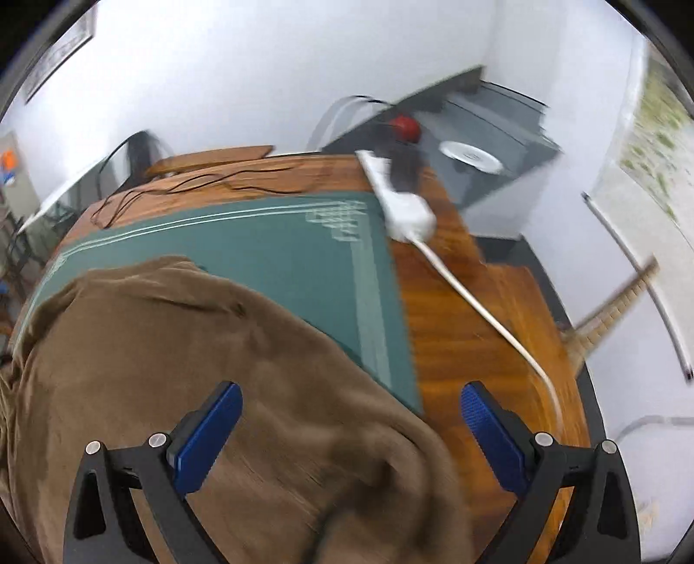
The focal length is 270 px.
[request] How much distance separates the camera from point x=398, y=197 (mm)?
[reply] Estimated at 336 millimetres.
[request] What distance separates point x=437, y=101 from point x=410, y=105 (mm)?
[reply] Around 194 millimetres.
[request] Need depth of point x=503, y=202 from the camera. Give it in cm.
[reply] The depth is 101 centimetres.
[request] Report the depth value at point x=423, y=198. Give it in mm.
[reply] Roughly 395 millimetres.
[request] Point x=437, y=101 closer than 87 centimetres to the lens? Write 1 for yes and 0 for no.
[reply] 0
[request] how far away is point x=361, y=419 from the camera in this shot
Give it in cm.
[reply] Roughly 17 centimetres.
